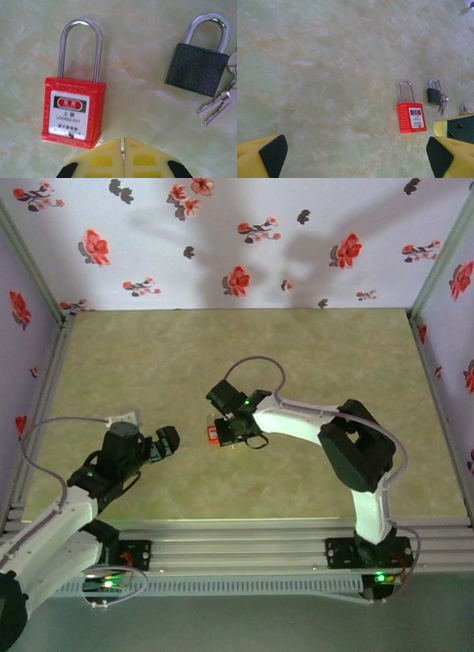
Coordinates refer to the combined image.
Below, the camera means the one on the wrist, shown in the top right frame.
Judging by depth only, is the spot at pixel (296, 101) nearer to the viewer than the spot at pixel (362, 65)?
yes
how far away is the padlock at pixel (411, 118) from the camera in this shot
roughly 21.9 centimetres
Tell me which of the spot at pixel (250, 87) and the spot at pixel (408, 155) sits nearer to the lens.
the spot at pixel (250, 87)
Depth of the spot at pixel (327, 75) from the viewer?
roughly 19.9 centimetres
